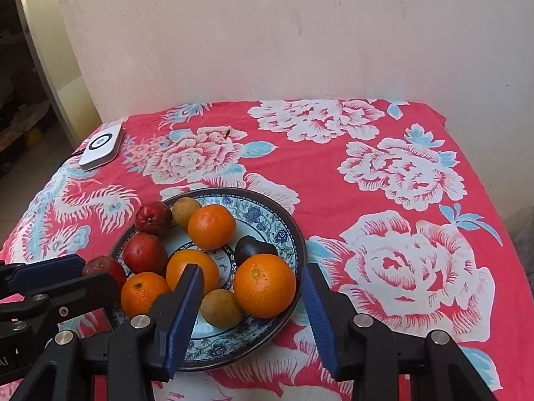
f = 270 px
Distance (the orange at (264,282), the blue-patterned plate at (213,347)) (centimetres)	5.1
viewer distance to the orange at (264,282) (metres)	0.130
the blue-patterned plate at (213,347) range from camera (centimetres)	13.5
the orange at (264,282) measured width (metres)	0.034
